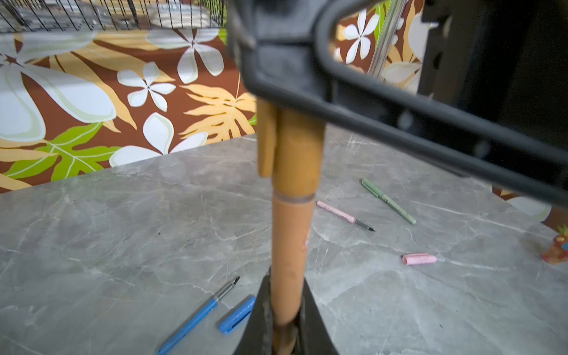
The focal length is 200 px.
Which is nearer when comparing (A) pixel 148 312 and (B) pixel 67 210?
(A) pixel 148 312

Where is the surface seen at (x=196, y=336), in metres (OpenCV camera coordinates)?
(-0.114, 0.198, 0.263)

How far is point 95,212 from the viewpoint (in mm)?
382

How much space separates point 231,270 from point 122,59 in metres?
0.416

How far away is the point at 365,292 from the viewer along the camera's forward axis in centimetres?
31.6

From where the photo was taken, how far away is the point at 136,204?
401mm

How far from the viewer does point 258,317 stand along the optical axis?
69 mm

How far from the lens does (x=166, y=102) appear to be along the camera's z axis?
17.89 inches

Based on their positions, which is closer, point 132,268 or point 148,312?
point 148,312

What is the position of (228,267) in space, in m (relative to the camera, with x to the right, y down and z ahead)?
(-0.089, 0.141, 0.328)

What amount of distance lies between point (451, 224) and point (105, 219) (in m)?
0.694

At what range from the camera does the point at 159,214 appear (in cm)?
38.9

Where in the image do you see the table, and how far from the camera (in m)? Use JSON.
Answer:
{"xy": [123, 245], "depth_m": 0.340}

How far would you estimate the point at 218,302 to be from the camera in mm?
290

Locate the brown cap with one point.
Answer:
(296, 154)

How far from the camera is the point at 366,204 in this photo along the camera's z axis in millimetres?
444

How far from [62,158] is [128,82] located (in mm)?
207

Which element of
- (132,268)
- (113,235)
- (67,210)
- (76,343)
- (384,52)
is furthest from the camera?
(384,52)

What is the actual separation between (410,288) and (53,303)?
528 millimetres

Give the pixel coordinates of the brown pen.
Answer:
(290, 245)
